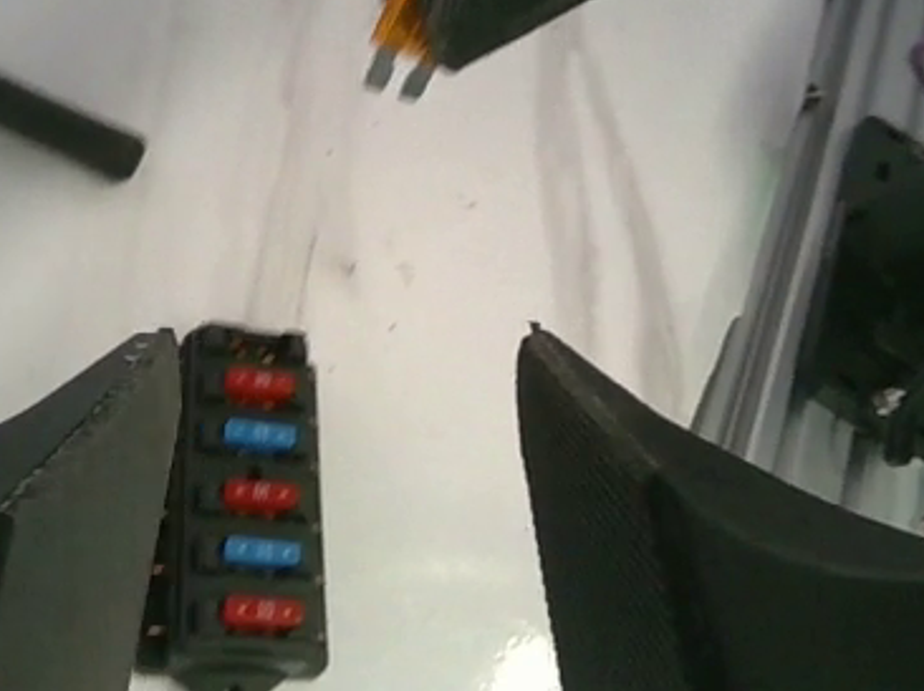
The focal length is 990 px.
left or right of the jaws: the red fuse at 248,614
left

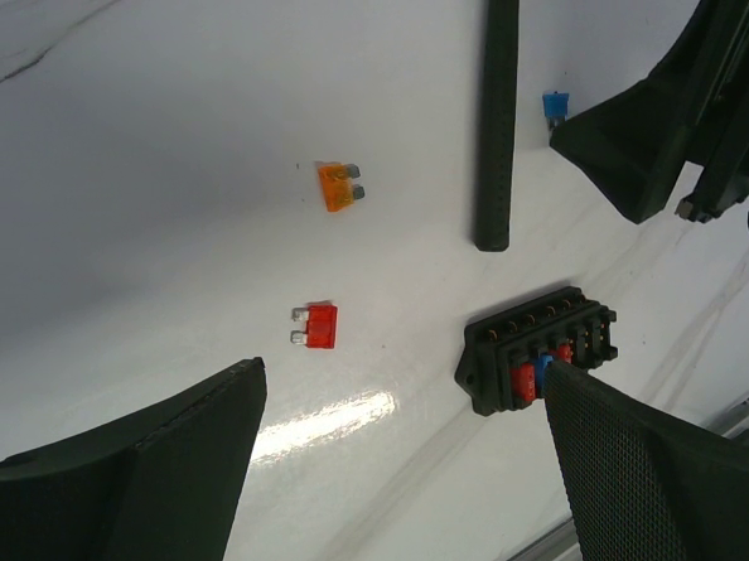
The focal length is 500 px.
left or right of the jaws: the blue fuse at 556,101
right

